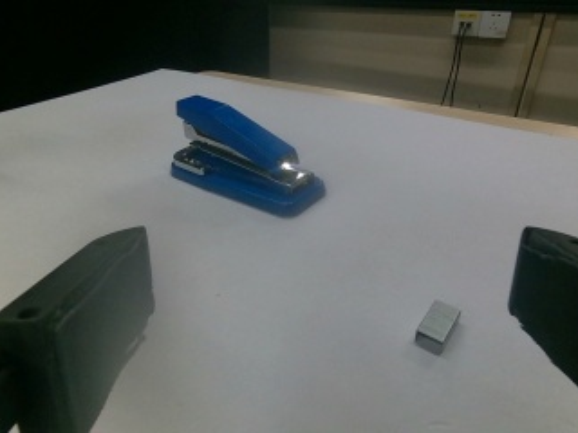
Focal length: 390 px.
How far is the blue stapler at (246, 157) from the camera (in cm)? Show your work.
Actual span ≈ 5.6 cm
Endpoints: (233, 197), (258, 125)
Apparent span = √((258 − 233)² + (197 − 125)²) = 76 px
Distance = focal length × actual span / apparent span = 390 × 5.6 / 76 = 28.7 cm
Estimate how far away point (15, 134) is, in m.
0.440
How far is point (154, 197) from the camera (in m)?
0.305
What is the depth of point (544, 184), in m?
0.298
